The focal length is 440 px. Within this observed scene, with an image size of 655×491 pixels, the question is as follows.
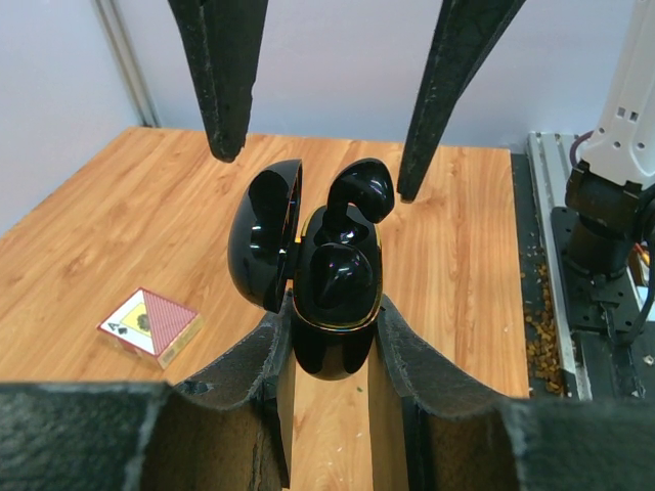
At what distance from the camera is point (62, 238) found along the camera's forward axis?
0.627 metres

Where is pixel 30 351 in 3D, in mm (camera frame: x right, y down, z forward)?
(-324, 116, 486)

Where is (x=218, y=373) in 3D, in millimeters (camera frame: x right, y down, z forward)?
(-20, 24, 82)

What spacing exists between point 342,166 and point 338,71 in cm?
17.3

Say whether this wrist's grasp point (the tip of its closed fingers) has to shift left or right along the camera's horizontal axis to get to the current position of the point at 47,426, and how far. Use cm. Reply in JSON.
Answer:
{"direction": "left", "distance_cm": 2.4}

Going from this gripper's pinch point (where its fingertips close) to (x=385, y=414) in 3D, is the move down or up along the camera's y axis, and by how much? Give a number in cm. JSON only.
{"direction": "down", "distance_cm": 1.7}

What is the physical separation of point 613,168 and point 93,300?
1.890 feet

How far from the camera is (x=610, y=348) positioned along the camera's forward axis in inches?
16.70

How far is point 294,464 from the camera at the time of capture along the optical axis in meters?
0.374

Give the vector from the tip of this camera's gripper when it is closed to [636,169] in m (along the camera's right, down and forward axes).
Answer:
(0.267, -0.086, 0.228)

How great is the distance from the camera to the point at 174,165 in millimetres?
753

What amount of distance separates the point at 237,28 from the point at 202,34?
1.5cm

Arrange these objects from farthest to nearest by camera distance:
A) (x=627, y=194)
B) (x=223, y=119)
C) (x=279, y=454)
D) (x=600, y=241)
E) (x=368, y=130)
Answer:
(x=368, y=130) → (x=600, y=241) → (x=627, y=194) → (x=223, y=119) → (x=279, y=454)

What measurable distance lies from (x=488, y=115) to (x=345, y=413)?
56.3 cm

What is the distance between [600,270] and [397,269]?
0.736 feet

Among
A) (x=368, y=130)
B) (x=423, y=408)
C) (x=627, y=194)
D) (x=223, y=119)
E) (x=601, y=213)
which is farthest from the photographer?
(x=368, y=130)

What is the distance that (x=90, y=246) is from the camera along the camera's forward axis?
0.612m

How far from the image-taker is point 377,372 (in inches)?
4.45

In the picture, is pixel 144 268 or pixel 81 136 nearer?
pixel 144 268

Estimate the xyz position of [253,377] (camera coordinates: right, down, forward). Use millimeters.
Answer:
(-13, 24, 80)

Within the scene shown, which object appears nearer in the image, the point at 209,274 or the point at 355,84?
the point at 209,274

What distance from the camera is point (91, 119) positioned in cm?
78.2

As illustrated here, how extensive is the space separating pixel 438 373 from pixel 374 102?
743 millimetres

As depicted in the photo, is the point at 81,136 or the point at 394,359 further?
the point at 81,136

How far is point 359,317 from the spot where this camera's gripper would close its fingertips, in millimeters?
45

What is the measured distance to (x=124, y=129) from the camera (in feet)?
2.828

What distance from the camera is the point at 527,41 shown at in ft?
2.127
